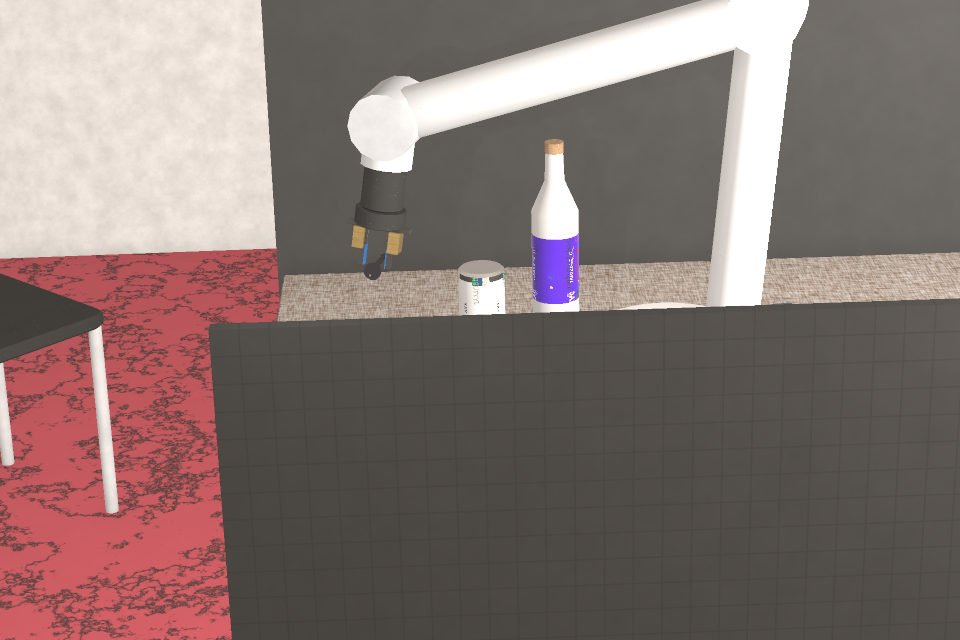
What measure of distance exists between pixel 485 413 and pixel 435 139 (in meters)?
1.122

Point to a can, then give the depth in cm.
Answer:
[481, 288], 335.3 cm

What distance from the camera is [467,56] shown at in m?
3.559

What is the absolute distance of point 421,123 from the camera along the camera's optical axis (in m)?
2.980

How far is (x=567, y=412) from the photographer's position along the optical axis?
2576 millimetres

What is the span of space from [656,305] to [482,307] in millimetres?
302

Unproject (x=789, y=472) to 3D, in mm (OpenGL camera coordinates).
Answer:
(382, -188, -2615)

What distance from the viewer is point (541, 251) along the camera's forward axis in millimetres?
3389

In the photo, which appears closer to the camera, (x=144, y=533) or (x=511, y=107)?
(x=511, y=107)

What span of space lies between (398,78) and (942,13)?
1045 mm

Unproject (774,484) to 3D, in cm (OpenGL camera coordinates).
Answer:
(36.5, -20.4, -262.0)

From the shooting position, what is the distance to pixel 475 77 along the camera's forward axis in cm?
294.1

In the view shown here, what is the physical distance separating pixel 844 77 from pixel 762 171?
795 mm

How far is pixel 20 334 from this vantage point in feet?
14.234

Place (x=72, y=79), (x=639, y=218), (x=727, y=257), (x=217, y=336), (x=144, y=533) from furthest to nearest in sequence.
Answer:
(x=72, y=79), (x=144, y=533), (x=639, y=218), (x=727, y=257), (x=217, y=336)

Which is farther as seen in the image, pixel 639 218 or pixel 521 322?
pixel 639 218

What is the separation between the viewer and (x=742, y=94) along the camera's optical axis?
2.830 m

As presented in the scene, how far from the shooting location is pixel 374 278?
10.177 feet
